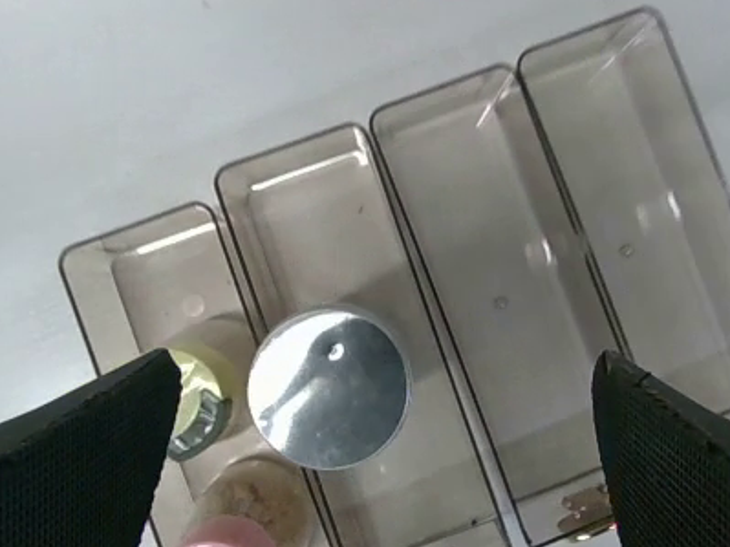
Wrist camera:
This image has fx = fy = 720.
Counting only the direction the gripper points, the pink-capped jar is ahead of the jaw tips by 3.2 centimeters.
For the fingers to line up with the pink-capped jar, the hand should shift 6.4 centimeters left.
